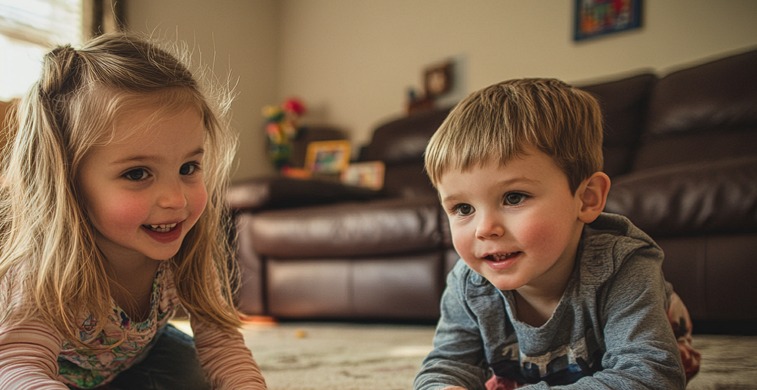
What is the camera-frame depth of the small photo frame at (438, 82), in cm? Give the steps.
Edges: (438, 64), (438, 97)
Physical span parallel to the image plane ≈ 20.3 cm
Apparent span = 97 - 64 = 33 px
Focal length ≈ 520 px
Depth = focal length * physical span / apparent span = 520 * 20.3 / 33 = 319.9 cm
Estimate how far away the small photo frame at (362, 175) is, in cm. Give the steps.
Edges: (340, 176), (384, 175)
Physical span parallel to the image plane ≈ 24.8 cm
Apparent span = sqrt((384 - 340)^2 + (176 - 175)^2) = 44 px
Depth = focal length * physical span / apparent span = 520 * 24.8 / 44 = 293.1 cm
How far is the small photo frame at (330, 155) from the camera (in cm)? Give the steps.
Edges: (305, 156), (350, 156)
Physical span parallel to the image plane ≈ 30.0 cm
Apparent span = 350 - 305 = 45 px
Depth = focal length * physical span / apparent span = 520 * 30.0 / 45 = 346.7 cm
